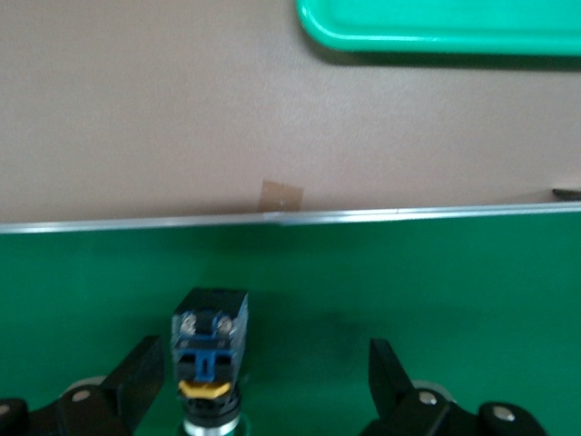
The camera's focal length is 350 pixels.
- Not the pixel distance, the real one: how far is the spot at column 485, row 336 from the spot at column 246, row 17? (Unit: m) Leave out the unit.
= 0.24
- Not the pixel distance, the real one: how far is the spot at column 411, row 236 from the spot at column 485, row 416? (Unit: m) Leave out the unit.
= 0.09
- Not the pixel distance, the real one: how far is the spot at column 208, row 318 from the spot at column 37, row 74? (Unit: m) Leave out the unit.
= 0.21
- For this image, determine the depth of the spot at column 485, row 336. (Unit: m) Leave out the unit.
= 0.19
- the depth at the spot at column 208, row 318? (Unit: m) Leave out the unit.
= 0.15
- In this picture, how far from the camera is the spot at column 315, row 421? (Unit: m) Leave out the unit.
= 0.20
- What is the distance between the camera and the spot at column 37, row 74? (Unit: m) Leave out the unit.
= 0.23
